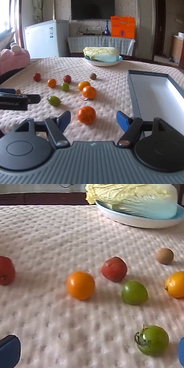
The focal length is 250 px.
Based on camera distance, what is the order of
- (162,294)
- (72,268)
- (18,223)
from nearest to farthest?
(162,294) < (72,268) < (18,223)

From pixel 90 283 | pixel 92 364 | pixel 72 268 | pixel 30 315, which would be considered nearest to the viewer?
pixel 92 364

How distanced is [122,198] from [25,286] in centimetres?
29.9

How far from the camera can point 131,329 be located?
9.43 inches

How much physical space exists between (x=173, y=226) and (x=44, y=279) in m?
0.324

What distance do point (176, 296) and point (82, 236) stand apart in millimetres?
208

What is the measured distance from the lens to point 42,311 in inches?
9.97

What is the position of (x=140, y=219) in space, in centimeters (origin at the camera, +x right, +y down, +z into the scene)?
(8.8, -10.4, 44.0)

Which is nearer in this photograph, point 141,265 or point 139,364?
point 139,364

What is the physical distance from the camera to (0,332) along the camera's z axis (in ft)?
0.731

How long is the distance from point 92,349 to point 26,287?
0.120 meters

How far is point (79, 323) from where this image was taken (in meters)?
0.242

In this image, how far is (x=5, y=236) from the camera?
0.407 m

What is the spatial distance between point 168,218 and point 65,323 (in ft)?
1.169

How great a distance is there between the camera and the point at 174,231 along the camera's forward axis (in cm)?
47.9

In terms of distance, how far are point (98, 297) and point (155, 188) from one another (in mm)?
309

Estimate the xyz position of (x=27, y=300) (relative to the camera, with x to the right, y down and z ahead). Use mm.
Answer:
(-71, 27, 268)

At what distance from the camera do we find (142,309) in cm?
26.7

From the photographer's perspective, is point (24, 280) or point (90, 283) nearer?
point (90, 283)

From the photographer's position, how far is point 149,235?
0.449 metres

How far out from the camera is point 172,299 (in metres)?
0.284

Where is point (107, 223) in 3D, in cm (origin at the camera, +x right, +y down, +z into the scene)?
(3.1, -10.4, 48.6)

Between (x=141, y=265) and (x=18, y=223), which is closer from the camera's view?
(x=141, y=265)
